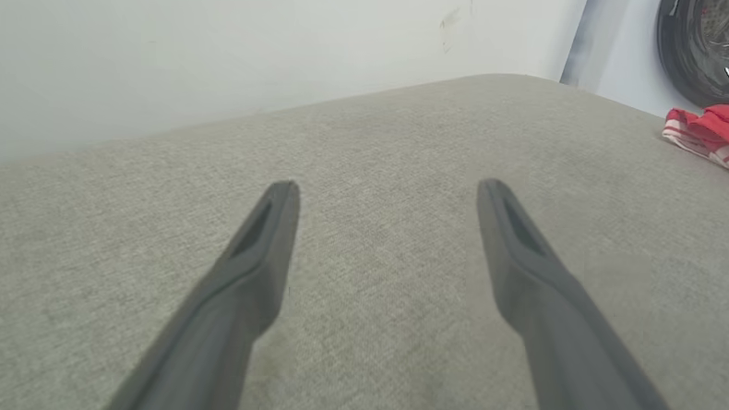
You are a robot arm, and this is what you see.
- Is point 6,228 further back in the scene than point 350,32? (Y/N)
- N
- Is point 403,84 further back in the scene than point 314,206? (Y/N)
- Y
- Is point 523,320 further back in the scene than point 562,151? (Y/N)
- N
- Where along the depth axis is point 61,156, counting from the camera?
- Close to 10.7 inches.
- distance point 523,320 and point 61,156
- Roughly 11.2 inches in a straight line.
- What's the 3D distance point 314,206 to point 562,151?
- Around 8.1 inches.
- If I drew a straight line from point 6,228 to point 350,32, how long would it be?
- Just about 19.1 inches.
